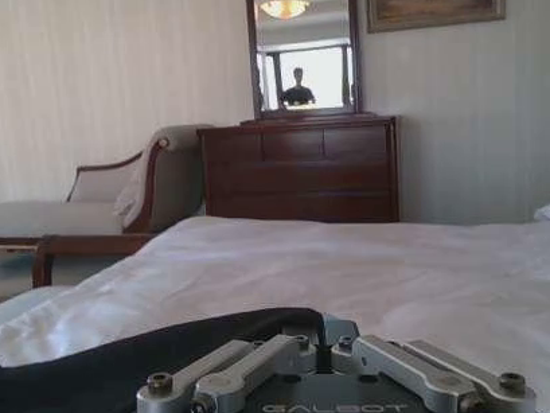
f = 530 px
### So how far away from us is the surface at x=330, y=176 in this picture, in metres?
around 2.992 metres

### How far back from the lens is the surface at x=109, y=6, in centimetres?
around 368.1 centimetres

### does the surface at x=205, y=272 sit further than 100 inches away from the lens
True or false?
false

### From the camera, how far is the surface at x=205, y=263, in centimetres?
around 114.5 centimetres

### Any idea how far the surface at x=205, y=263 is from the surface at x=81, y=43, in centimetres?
around 319.0 centimetres

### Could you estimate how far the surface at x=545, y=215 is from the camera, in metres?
around 1.508 metres

